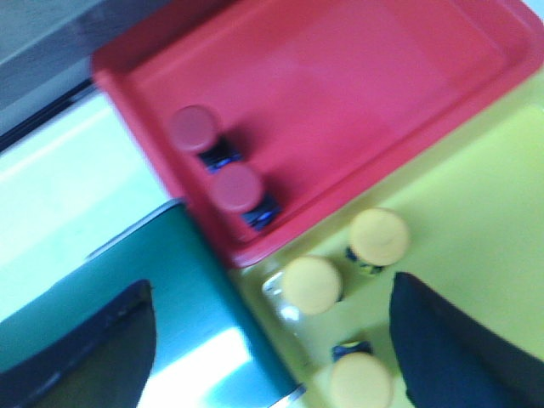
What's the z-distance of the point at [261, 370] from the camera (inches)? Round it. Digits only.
11

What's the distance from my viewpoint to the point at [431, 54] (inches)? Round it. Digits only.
15

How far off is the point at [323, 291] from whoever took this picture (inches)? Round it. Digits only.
10

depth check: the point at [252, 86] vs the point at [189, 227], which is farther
point at [252, 86]

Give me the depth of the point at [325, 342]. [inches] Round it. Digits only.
13

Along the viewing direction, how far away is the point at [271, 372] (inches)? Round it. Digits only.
11

